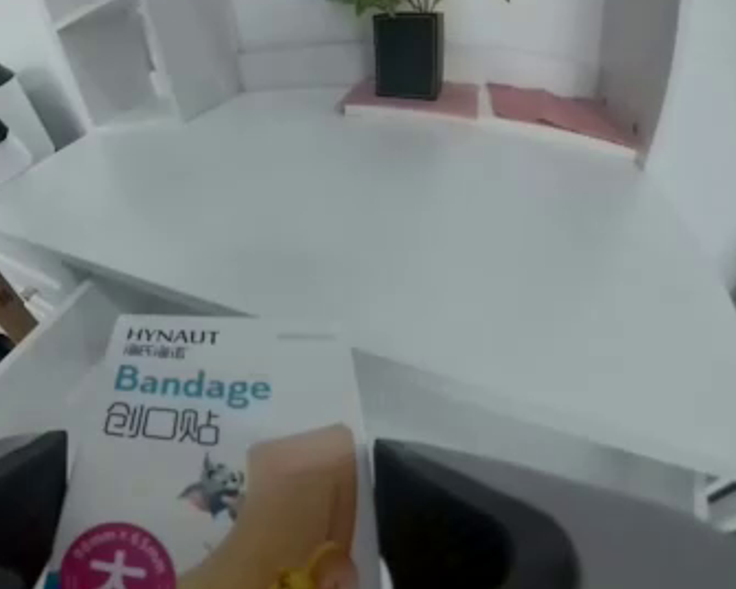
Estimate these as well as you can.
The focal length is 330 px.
depth to the surface at (135,218) - 26.6cm
point-to-point distance the packet at (205,550)–the surface at (187,379) - 5.2cm
range the drawer at (51,350) to the surface at (159,390) - 26.9cm
camera range to the packet at (205,550) - 6.8cm
the drawer at (51,350) compared to the surface at (119,308), nearer - The drawer at (51,350)
measured depth of the surface at (31,150) - 59.6cm
depth at the surface at (159,390) - 8.8cm
spatial distance the surface at (31,150) to the surface at (56,376) - 93.7cm
